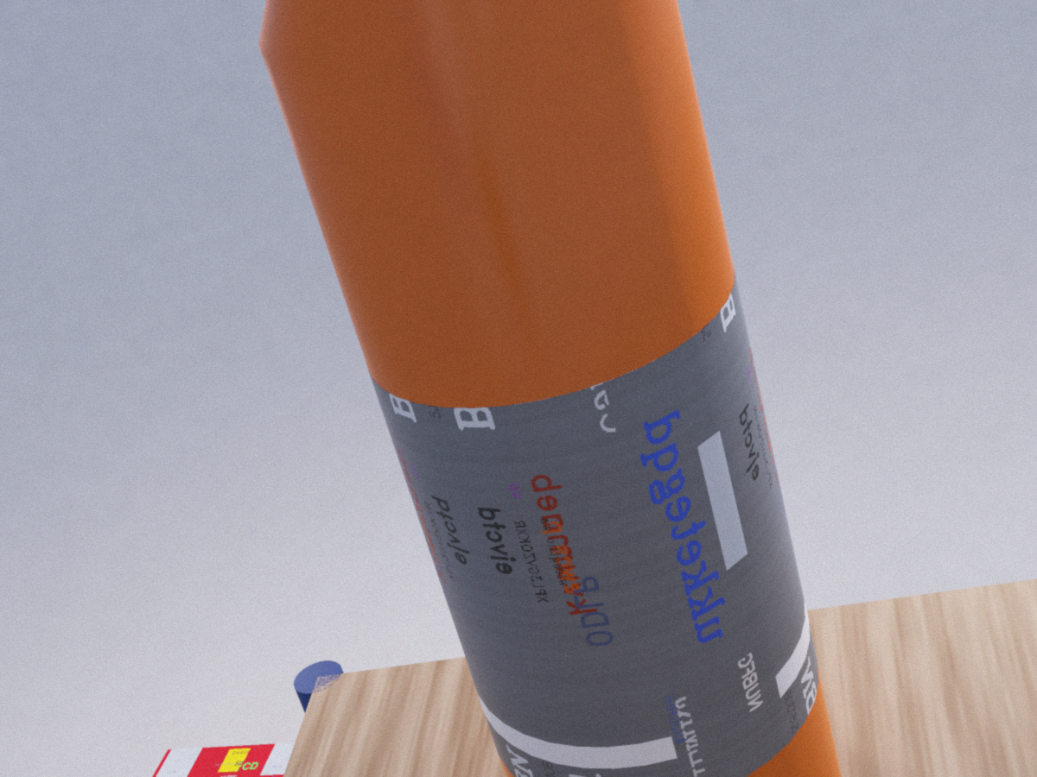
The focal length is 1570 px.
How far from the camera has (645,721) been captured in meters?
0.367

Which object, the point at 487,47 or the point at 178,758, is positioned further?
the point at 178,758

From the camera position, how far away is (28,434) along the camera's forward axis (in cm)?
160.4

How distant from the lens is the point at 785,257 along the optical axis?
151.3cm

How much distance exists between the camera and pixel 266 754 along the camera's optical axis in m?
0.948

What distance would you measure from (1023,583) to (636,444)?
20.1 cm

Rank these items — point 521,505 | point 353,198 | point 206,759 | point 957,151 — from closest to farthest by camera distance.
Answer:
point 353,198 → point 521,505 → point 206,759 → point 957,151

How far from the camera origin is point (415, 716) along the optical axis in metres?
0.500

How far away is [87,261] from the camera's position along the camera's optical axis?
205.1 centimetres

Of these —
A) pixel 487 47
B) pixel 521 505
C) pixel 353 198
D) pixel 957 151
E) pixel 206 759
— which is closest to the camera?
pixel 487 47

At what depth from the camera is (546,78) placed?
299 millimetres

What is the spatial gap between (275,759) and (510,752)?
57.9 cm

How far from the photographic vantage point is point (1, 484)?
1515mm

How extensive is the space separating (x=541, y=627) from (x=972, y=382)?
937 mm

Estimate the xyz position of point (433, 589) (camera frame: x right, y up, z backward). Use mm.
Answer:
(-63, -149, -1163)

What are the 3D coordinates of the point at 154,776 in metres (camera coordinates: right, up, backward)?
(-0.222, -0.236, -0.957)

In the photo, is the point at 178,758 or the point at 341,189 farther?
the point at 178,758

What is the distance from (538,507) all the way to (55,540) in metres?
1.127

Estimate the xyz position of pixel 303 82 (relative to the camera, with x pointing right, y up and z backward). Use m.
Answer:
(-0.042, 0.061, -0.311)

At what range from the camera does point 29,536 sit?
55.27 inches

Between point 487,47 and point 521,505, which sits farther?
point 521,505

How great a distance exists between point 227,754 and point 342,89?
0.726 m

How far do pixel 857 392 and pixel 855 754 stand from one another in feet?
2.776
